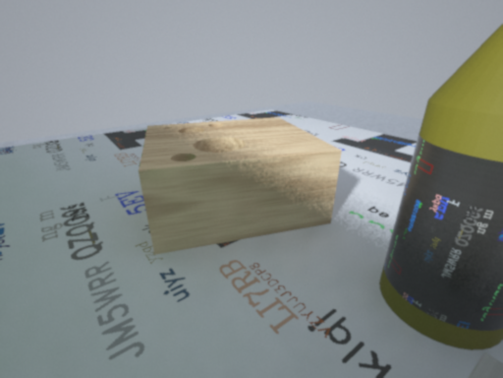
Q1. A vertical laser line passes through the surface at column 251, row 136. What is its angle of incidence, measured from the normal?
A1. 0°

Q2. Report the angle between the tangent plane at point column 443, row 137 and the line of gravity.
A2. 0°

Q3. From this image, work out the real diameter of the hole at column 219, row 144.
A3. 4 cm

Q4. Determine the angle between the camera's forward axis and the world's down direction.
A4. 64°

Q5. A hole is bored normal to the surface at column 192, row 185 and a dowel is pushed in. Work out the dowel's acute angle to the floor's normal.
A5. 90°

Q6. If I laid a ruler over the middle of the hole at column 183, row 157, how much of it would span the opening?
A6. 2 cm

